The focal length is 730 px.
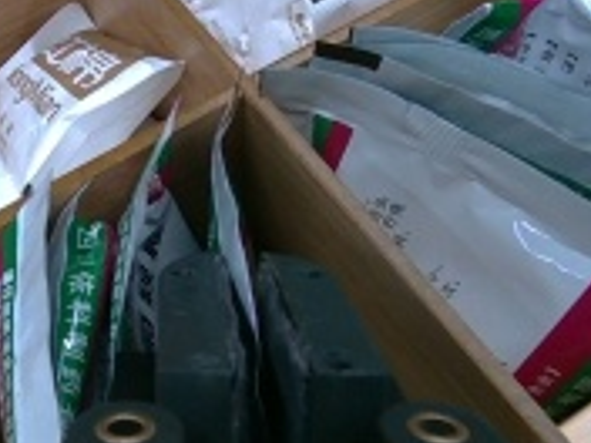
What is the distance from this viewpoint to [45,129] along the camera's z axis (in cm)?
13.6

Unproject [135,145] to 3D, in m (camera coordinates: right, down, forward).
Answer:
(-0.026, -0.012, 0.115)

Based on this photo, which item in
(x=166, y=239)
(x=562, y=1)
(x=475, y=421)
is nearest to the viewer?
(x=475, y=421)

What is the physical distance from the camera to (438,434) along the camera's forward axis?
0.070 meters

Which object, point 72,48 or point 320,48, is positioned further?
point 72,48

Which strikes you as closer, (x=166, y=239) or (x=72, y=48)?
(x=166, y=239)

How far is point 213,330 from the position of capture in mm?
82

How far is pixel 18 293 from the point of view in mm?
96

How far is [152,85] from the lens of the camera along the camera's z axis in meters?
0.136

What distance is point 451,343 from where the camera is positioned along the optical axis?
0.104 metres

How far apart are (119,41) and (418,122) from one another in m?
0.073

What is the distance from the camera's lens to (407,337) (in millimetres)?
114

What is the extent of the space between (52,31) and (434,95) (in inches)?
3.88

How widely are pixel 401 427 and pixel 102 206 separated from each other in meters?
0.056

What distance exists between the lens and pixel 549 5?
140mm

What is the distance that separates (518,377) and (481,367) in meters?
0.028

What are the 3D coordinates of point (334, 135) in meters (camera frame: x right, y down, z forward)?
(0.006, -0.015, 0.129)

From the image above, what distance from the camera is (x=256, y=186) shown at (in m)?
0.131

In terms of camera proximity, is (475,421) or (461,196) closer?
(475,421)

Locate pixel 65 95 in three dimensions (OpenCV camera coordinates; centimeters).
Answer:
(-4.6, -2.5, 14.1)

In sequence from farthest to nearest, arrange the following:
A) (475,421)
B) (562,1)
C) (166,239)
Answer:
(562,1) > (166,239) > (475,421)

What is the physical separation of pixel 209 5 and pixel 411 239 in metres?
0.070

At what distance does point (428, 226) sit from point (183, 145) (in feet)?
0.143
